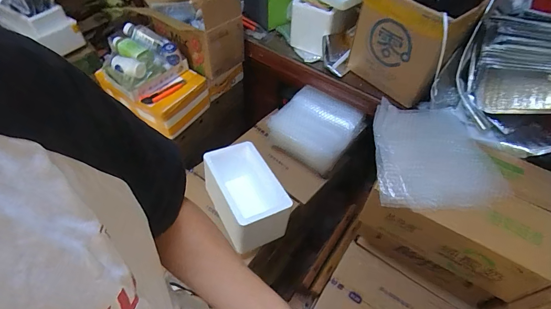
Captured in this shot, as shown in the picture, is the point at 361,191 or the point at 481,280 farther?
the point at 361,191

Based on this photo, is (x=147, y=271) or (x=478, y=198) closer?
(x=147, y=271)

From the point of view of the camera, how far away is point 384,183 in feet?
2.506

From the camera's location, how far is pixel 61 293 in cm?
20.1

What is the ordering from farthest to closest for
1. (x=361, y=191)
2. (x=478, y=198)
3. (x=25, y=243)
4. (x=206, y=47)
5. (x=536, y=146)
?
(x=361, y=191) → (x=206, y=47) → (x=536, y=146) → (x=478, y=198) → (x=25, y=243)

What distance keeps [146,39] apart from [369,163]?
0.959m

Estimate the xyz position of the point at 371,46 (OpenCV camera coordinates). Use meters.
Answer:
(0.289, -0.326, 0.965)

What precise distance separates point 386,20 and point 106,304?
0.909 m

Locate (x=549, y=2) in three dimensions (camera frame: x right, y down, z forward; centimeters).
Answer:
(78.0, -43.4, 91.5)

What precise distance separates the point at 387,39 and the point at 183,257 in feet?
2.661

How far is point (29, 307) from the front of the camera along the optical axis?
0.600 ft

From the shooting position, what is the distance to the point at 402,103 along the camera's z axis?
3.309 feet

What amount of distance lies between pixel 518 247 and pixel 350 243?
0.447 m

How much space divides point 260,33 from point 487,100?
756 mm

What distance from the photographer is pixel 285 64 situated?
3.774 feet

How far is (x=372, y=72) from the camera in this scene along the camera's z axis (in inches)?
39.57

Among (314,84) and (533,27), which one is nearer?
(533,27)

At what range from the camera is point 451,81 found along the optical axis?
0.973 m

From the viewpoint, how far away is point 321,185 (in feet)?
3.680

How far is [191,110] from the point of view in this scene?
1116 mm

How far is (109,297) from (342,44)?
1.077 m

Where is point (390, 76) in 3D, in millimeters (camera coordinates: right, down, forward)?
(345, -235, 961)

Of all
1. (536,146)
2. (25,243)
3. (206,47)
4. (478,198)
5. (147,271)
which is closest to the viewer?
(25,243)
